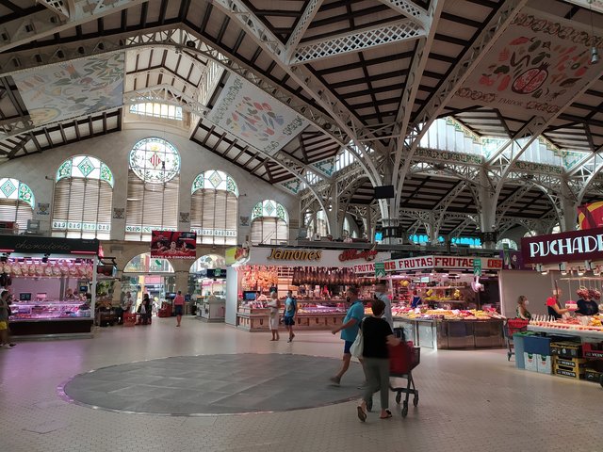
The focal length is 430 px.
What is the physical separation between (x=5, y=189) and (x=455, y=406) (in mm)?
27664

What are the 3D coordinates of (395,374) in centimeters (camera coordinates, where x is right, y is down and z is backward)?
(116, 184, -531)

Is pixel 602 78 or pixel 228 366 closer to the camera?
pixel 228 366

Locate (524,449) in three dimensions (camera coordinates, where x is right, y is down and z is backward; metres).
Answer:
(2.05, 2.06, -3.95)

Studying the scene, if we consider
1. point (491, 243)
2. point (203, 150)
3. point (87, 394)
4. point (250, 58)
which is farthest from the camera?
point (203, 150)

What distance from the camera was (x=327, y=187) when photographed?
26.7 meters

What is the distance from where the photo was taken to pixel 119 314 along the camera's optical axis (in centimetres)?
1928

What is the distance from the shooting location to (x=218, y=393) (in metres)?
6.15

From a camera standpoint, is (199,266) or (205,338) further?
(199,266)

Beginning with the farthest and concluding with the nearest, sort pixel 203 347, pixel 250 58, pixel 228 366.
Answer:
pixel 250 58, pixel 203 347, pixel 228 366

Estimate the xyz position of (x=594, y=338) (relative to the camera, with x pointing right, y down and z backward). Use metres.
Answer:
(5.05, 1.94, -7.39)

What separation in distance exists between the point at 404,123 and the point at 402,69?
2326 millimetres

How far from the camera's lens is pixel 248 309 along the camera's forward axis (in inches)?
647

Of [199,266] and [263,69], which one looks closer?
[263,69]

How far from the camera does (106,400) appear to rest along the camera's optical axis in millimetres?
5699

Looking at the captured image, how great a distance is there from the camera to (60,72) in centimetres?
1496

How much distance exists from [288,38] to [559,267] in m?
9.85

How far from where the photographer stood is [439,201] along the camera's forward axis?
3116 centimetres

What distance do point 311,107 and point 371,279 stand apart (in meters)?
7.82

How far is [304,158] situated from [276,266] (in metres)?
9.55

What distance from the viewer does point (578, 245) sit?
793cm

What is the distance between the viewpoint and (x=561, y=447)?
4.01 m

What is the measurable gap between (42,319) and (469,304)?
1351 centimetres
